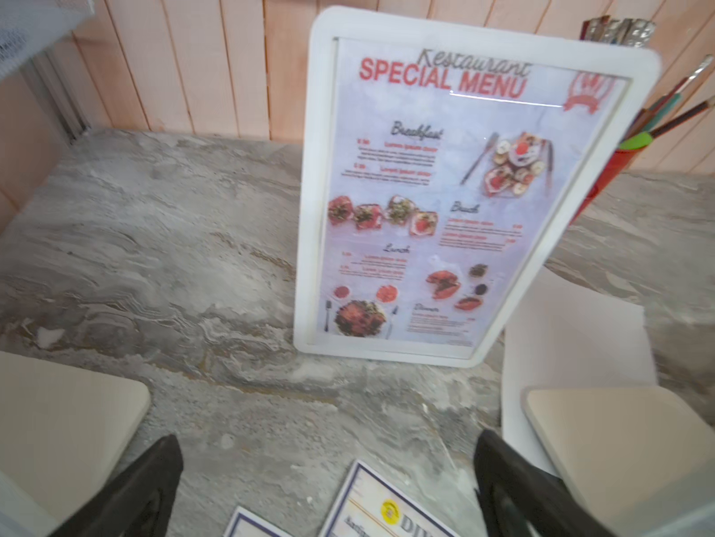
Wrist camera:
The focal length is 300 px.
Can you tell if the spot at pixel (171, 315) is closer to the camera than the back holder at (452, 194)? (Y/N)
N
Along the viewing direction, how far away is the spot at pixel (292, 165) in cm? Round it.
40 centimeters
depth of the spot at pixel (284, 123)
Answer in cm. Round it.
44 centimeters
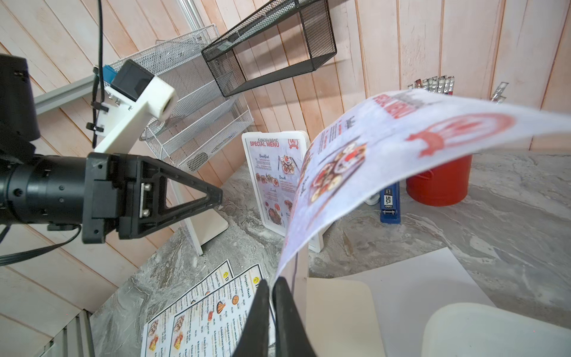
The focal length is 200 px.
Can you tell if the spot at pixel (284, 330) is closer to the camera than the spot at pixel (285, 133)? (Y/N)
Y
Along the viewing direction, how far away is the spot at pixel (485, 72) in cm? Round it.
37 centimeters
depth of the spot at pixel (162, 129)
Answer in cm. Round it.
58 centimeters
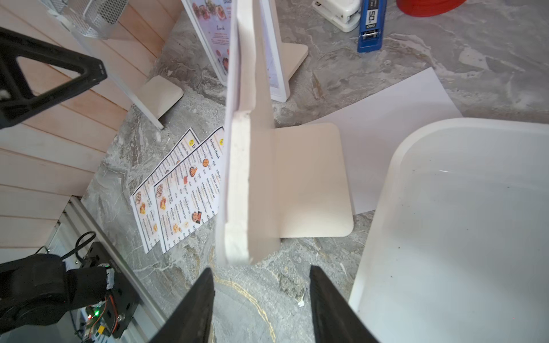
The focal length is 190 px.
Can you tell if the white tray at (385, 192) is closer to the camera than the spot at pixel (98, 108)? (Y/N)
Y
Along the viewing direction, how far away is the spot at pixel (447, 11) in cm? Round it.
26 centimeters
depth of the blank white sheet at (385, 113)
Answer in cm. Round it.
26 centimeters
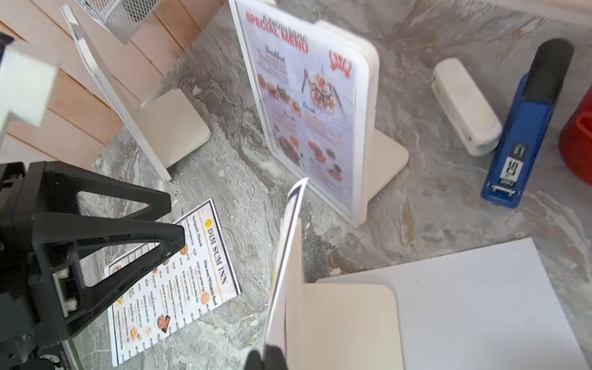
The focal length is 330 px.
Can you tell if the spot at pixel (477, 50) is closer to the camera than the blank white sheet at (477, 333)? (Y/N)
N
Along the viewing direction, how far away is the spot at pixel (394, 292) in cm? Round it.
35 centimeters
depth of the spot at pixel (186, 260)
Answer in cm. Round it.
45 centimeters
